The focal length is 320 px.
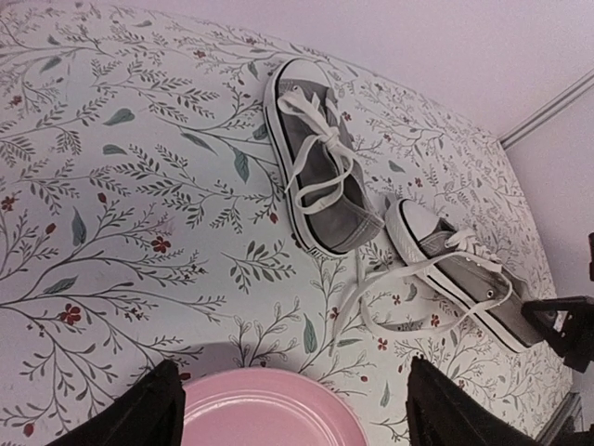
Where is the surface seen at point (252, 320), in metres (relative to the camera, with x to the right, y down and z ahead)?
(-0.033, 0.082, 0.246)

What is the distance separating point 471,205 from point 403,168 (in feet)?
0.57

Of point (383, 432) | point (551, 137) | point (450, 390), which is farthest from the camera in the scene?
point (551, 137)

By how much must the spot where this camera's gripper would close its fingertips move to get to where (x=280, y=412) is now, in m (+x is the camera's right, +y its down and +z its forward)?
(-0.010, 0.097, 0.119)

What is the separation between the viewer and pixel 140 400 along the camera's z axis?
0.07 metres

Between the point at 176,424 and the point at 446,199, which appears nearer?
the point at 176,424

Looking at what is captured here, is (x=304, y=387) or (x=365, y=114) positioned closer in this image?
(x=304, y=387)

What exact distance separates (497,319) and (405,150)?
0.28m

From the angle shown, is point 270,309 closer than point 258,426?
No

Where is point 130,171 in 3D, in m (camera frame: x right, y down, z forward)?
(-0.141, -0.041, 0.247)

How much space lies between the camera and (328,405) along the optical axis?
0.22 metres

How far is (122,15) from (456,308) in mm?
585

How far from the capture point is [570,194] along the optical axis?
1.958ft

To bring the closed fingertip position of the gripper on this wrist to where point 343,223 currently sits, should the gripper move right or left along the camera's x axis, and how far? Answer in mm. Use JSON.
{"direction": "right", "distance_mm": 42}

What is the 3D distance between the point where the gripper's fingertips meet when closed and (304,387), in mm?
144

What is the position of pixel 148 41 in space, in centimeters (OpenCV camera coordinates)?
(-17.6, -21.5, 31.6)

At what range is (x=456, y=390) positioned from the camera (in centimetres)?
6.9

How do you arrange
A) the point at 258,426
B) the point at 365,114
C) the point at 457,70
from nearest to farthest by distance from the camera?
the point at 258,426 → the point at 365,114 → the point at 457,70

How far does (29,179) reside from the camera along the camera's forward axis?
0.20m

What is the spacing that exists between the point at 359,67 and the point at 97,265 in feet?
1.65

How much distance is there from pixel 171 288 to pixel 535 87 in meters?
0.86

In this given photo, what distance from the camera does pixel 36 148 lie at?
210 millimetres

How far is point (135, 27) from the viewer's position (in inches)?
12.43

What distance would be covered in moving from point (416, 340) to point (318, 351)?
0.13 m

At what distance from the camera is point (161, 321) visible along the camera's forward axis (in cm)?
21.2

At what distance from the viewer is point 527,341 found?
28.1cm

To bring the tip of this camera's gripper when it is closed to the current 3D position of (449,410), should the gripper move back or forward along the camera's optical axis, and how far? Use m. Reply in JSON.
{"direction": "back", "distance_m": 0.031}
